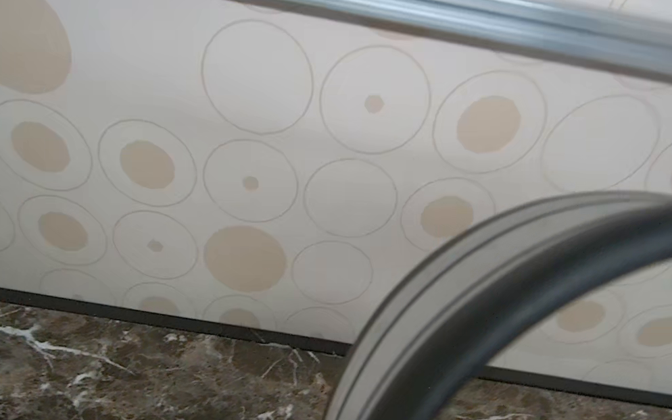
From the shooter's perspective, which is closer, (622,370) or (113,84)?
(113,84)

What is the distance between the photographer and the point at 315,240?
542 millimetres

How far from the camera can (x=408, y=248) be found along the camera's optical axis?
547 millimetres

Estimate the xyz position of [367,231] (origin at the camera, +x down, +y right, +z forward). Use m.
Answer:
(0.025, 0.035, 0.532)

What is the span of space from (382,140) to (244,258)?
8.88 inches

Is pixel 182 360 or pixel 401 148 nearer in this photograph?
pixel 401 148

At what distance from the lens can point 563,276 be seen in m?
0.059

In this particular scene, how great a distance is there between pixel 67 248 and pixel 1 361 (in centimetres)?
14.0

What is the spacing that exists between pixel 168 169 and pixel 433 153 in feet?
0.922

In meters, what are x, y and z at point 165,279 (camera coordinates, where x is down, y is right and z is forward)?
(0.087, -0.225, 0.586)

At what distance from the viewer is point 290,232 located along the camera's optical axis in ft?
1.763

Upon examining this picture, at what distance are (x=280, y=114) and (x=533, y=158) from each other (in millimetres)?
255

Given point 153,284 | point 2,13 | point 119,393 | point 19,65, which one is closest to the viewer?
point 2,13

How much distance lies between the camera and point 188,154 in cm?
47.8

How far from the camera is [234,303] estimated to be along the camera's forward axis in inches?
24.03

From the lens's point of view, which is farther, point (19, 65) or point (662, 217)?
point (19, 65)

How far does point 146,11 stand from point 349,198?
0.842ft

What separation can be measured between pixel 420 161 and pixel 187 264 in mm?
312

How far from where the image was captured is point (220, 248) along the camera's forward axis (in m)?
0.555

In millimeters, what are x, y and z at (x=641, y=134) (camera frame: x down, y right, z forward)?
(-65, 289, 447)

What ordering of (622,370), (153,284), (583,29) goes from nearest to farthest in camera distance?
(583,29)
(153,284)
(622,370)

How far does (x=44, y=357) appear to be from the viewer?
0.519 meters

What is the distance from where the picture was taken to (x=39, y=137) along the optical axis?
18.49 inches
